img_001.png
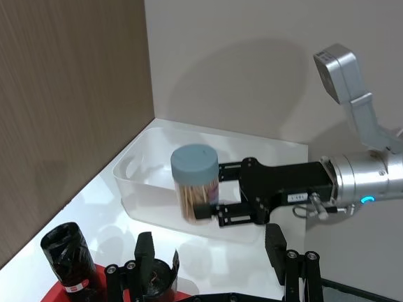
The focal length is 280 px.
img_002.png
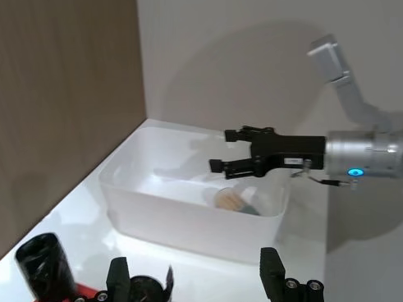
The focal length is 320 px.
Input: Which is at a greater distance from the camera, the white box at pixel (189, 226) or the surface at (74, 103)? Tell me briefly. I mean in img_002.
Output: Farther: the surface at (74, 103)
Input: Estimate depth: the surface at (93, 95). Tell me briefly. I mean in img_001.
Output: Approximately 613 millimeters.
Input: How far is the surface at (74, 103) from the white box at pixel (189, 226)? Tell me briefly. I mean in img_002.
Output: Straight line: 335 millimeters.
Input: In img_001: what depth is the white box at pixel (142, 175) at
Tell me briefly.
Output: 643 millimeters.
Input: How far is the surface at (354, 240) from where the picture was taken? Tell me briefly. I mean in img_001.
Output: About 944 millimeters from the camera.
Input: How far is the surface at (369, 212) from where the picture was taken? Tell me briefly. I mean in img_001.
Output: About 864 millimeters from the camera.
